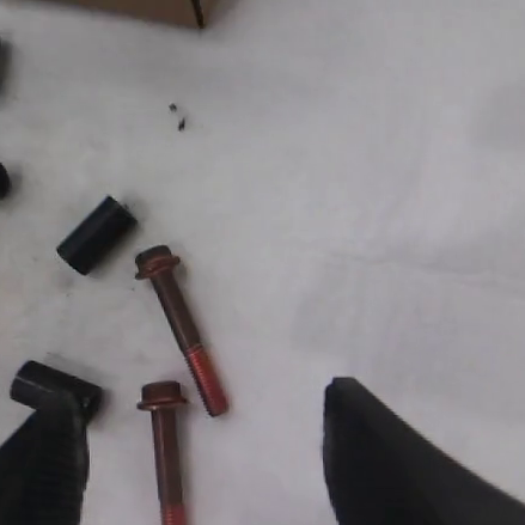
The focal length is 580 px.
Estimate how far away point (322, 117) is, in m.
0.256
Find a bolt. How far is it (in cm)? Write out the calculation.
Location: (179, 329)
Edges: (148, 250), (228, 400)
Size in the image = sqrt((228 - 148)^2 + (400 - 250)^2) = 170 px
Physical size ≈ 7.0 cm
Depth = focal length * physical size / size in the image = 580 * 7.0 / 170 = 23.9 cm
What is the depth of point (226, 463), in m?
0.236
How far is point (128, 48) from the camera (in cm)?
27.6
